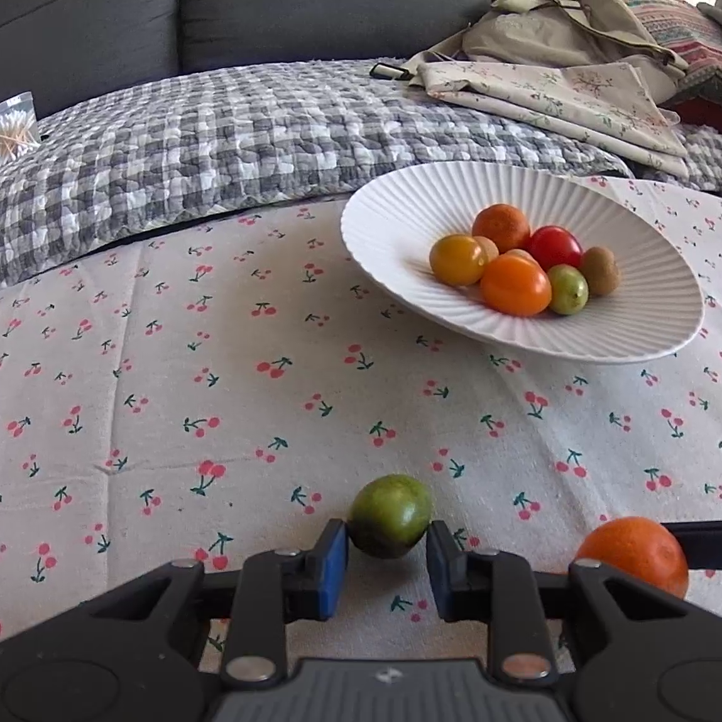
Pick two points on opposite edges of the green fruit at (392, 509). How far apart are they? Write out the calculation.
Real size ≈ 3.0 cm
Edge pixels: (370, 554), (408, 477)
Apparent size = √((408 − 370)² + (554 − 477)²) = 86 px
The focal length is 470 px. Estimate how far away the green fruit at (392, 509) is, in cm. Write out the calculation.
Depth = focal length × real size ÷ apparent size = 470 × 3.0 ÷ 86 = 16.4 cm
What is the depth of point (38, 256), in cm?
28.8
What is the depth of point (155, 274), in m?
0.283
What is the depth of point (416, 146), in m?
0.345
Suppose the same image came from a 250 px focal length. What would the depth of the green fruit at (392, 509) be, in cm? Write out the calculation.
Depth = focal length × real size ÷ apparent size = 250 × 3.0 ÷ 86 = 8.7 cm
